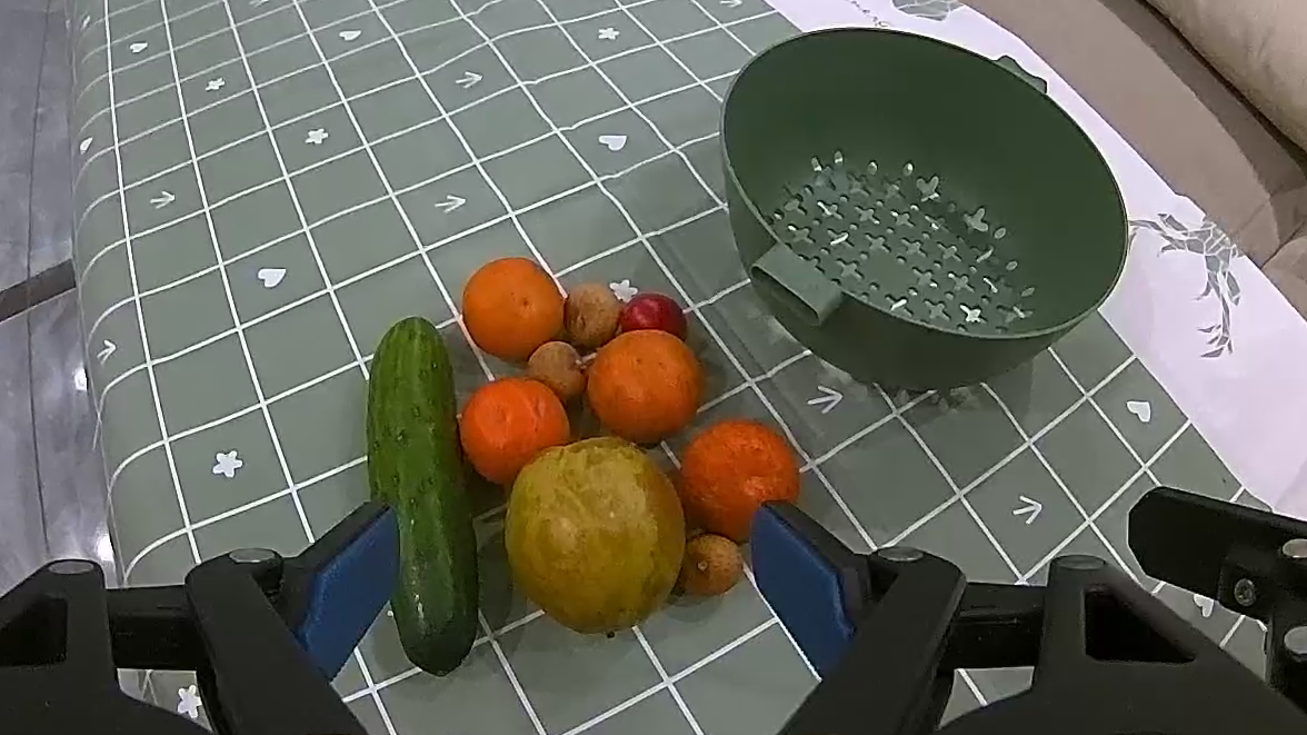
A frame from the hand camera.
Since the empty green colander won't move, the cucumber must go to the right in the image to meet it.
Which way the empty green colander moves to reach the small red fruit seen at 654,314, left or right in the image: left.
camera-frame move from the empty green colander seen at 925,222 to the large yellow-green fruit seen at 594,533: 182mm to the left, 121mm down and 154mm back
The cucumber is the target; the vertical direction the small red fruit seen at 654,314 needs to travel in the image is down.
